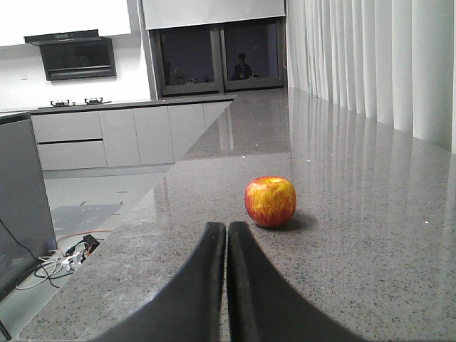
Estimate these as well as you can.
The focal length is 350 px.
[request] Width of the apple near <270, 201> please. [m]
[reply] 0.069 meters wide.
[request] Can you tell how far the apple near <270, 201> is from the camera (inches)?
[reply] It's about 18.4 inches away.
